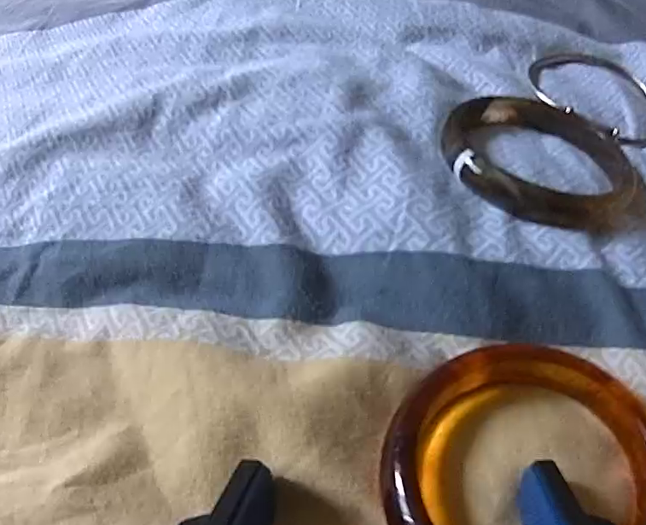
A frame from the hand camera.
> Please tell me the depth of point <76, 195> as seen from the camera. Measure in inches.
roughly 7.2 inches
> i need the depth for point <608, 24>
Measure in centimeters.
roughly 25.9 centimeters
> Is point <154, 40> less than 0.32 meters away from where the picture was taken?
yes
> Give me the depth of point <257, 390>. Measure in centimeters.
roughly 13.4 centimeters
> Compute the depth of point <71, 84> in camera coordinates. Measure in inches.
roughly 9.2 inches
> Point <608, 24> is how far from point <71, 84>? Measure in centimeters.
roughly 29.9 centimeters
